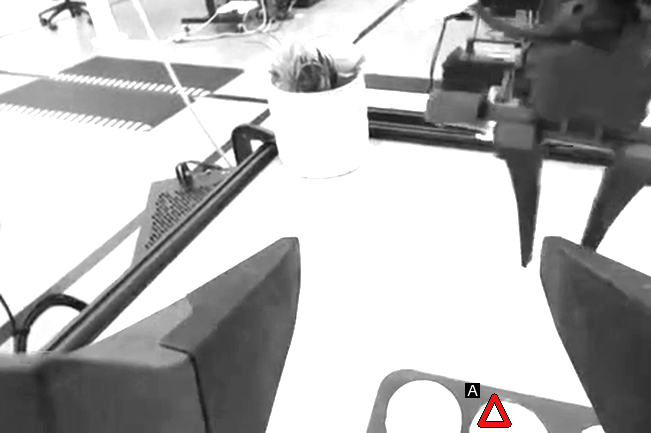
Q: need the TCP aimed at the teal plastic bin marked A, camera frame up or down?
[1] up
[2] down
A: [2] down
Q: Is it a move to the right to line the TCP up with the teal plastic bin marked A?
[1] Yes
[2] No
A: [1] Yes
